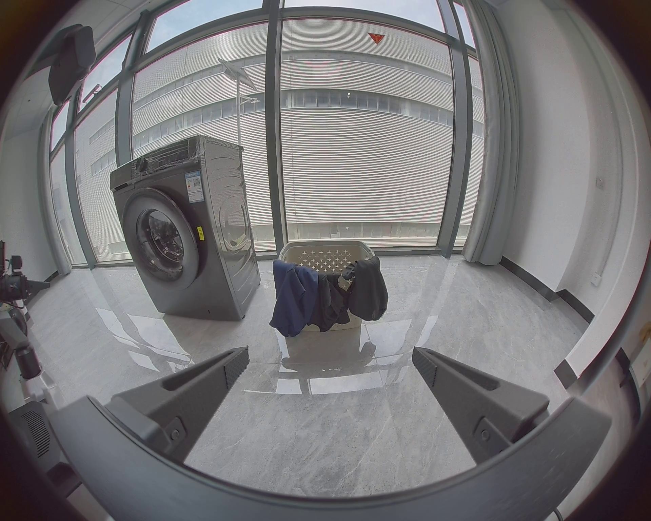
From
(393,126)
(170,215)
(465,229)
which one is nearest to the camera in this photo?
(170,215)

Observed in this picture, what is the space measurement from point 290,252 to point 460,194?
1.425 metres

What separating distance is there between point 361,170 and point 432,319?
1.117 metres

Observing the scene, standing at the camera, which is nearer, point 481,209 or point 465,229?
point 481,209

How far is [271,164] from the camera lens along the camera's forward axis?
3.419ft

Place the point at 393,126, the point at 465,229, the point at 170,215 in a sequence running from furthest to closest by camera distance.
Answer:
1. the point at 465,229
2. the point at 393,126
3. the point at 170,215

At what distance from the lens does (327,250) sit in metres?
0.857

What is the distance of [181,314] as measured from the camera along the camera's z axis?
78.6cm

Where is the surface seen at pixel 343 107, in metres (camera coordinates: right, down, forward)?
(0.123, -1.093, 1.014)

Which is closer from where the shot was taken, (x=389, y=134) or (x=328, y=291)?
(x=328, y=291)

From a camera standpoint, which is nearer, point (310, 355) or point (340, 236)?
point (310, 355)

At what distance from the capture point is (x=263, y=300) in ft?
3.219

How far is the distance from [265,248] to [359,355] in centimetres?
115.4

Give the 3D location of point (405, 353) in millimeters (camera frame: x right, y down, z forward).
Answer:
(335, 391, 655)

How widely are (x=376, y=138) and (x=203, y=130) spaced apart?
4.287ft

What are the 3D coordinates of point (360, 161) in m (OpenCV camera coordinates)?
(0.257, -0.746, 1.212)

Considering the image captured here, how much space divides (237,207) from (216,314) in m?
0.540

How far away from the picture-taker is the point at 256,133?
1.041 m

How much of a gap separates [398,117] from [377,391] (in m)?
1.675

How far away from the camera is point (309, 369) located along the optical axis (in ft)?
2.004

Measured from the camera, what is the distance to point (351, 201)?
135.2 cm

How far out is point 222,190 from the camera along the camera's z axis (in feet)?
2.075

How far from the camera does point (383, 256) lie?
4.896 feet
